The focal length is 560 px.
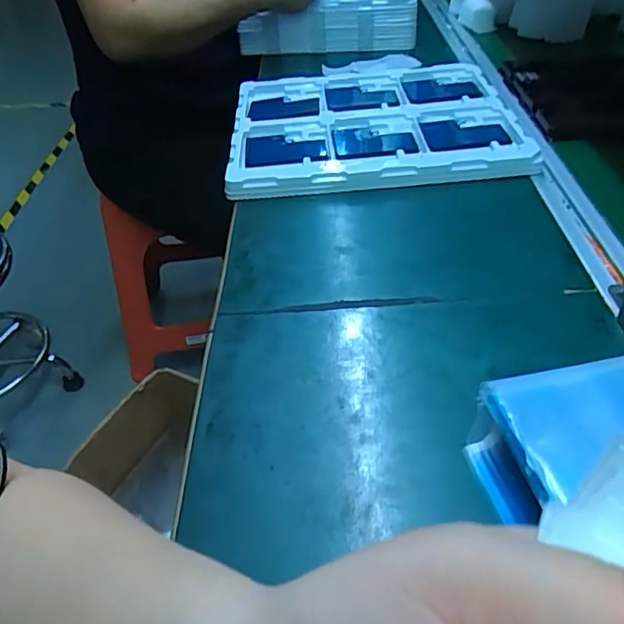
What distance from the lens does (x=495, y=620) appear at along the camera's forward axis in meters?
0.109

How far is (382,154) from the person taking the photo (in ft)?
1.953

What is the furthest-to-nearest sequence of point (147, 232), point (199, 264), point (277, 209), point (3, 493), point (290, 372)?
1. point (199, 264)
2. point (147, 232)
3. point (277, 209)
4. point (290, 372)
5. point (3, 493)

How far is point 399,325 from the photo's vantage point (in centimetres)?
41.8

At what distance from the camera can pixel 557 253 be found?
0.467 m

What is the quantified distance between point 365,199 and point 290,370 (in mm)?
245

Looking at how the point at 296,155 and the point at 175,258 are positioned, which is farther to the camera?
the point at 175,258

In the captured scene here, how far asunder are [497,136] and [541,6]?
1.418 feet

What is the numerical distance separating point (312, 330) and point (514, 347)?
145mm

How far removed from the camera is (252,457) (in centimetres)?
34.4

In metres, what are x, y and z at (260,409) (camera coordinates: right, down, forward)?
(-0.034, 0.064, 0.370)

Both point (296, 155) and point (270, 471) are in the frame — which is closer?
point (270, 471)

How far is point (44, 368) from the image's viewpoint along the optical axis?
1287 millimetres

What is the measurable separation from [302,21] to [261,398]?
2.312 ft

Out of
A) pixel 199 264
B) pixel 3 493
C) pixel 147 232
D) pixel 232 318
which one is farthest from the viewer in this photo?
pixel 199 264

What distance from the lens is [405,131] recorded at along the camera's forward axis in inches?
24.80

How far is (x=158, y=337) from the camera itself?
1.276 meters

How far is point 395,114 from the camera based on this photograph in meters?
0.659

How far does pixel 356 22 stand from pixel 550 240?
56.1 centimetres

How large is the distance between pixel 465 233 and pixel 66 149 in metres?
2.252

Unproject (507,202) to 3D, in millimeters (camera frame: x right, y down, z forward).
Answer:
(186, -104, 534)

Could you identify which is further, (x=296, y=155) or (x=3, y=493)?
(x=296, y=155)

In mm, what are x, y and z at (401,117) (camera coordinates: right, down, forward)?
(103, -224, 649)
